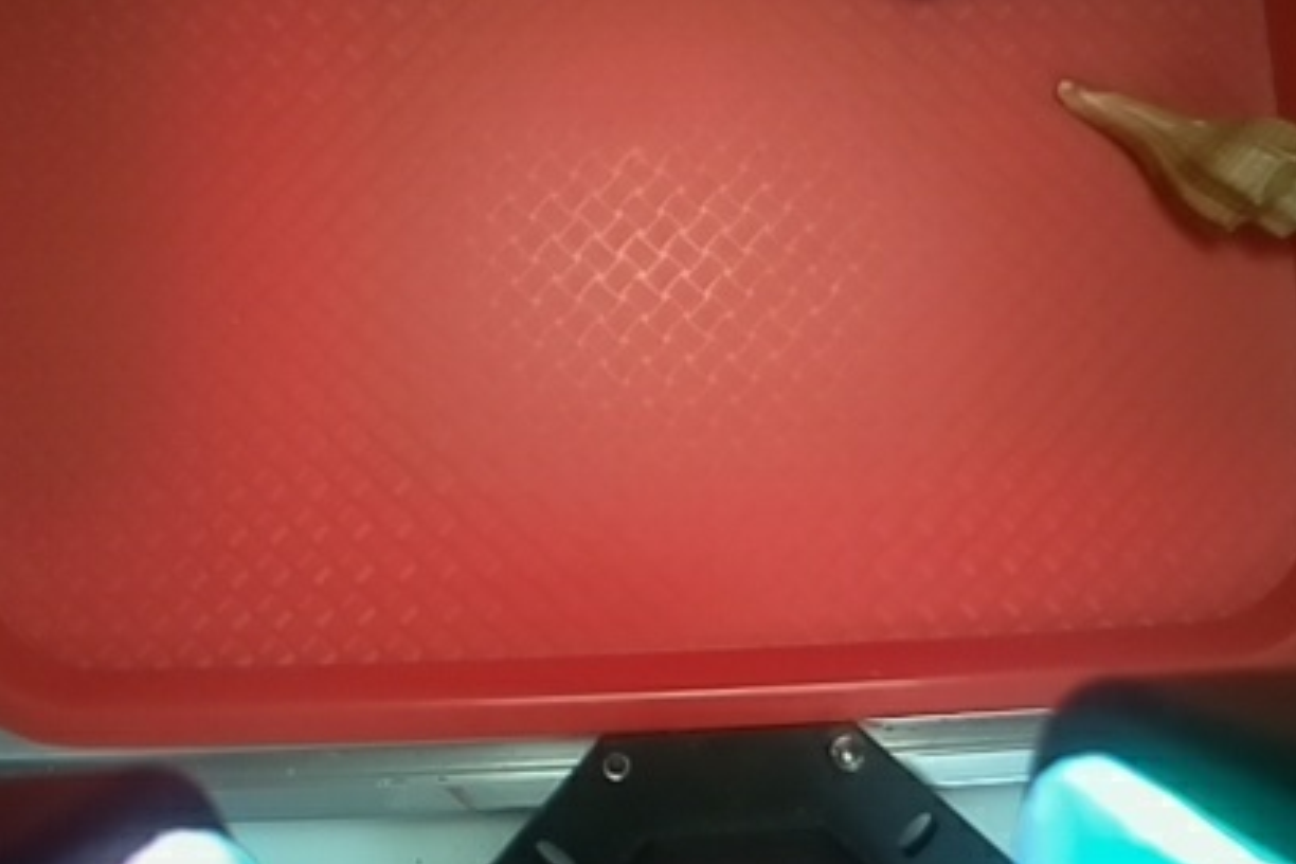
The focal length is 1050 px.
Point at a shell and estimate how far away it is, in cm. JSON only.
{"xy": [1221, 163], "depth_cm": 29.4}
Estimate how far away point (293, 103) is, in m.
0.306
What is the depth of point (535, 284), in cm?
30.6
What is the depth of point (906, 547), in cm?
30.6
